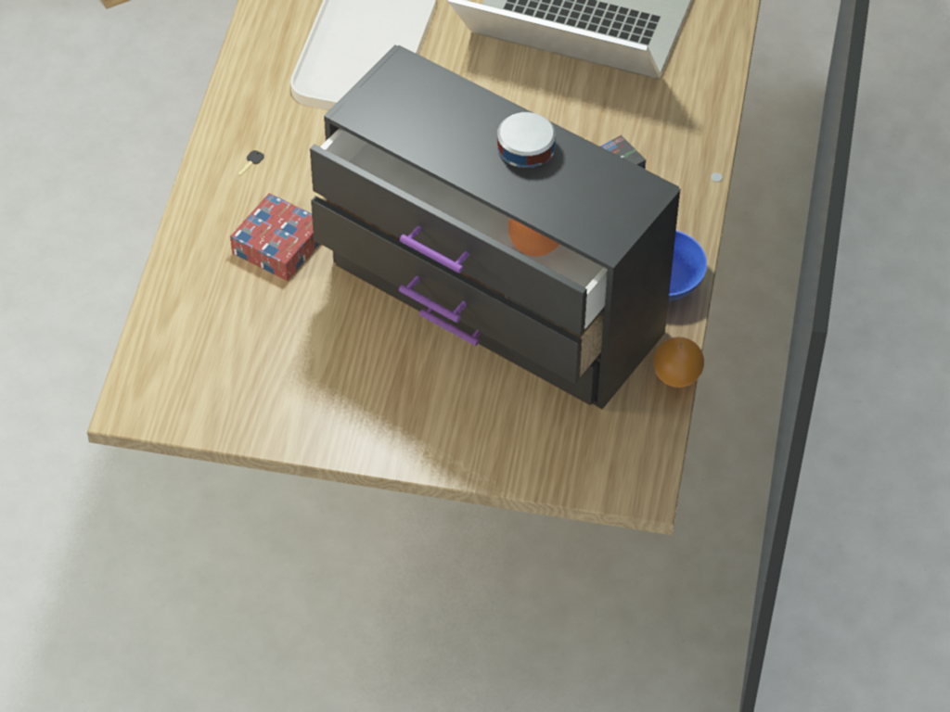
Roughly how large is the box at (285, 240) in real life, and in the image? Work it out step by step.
True span ≈ 11.9 cm
Opposite edges: (244, 220), (311, 253)
Span in the image = sqrt((311 - 244)^2 + (253 - 220)^2) = 75 px
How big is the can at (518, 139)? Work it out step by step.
True span ≈ 8.4 cm
Opposite edges: (497, 139), (555, 139)
Span in the image = 555 - 497 = 58 px
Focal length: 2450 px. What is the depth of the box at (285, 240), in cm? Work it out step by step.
Distance = focal length * true span / span in the image = 2450 * 11.9 / 75 = 388.7 cm
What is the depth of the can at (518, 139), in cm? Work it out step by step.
Distance = focal length * true span / span in the image = 2450 * 8.4 / 58 = 354.8 cm
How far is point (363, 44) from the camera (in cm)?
420.5
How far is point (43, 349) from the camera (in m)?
4.627
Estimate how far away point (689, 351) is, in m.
3.722
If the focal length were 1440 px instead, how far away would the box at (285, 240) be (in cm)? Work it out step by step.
Distance = focal length * true span / span in the image = 1440 * 11.9 / 75 = 228.5 cm
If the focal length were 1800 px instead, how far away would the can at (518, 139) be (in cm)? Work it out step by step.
Distance = focal length * true span / span in the image = 1800 * 8.4 / 58 = 260.7 cm
